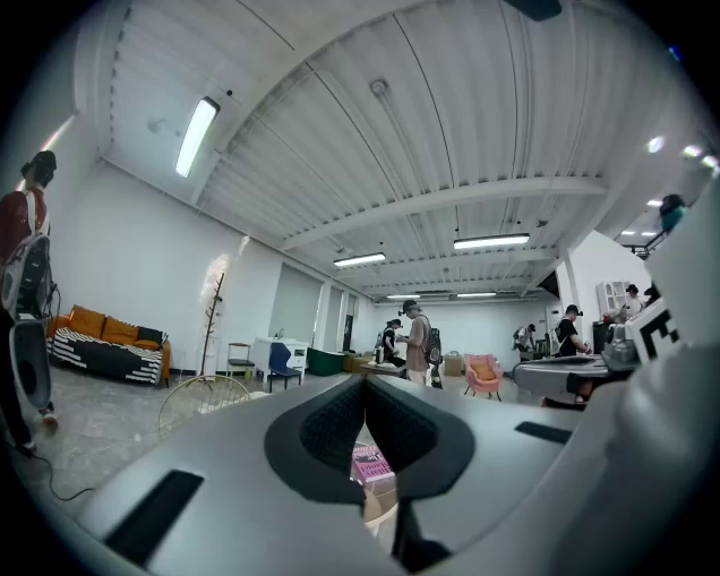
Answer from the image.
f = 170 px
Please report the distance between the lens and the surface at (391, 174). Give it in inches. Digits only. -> 69.0
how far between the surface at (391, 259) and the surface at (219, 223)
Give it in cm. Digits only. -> 366.0
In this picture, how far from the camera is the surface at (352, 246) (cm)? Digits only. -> 350.5
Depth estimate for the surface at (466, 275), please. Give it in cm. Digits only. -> 412.3
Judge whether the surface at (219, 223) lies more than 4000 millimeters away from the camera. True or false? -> false
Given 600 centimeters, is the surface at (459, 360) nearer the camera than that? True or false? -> true
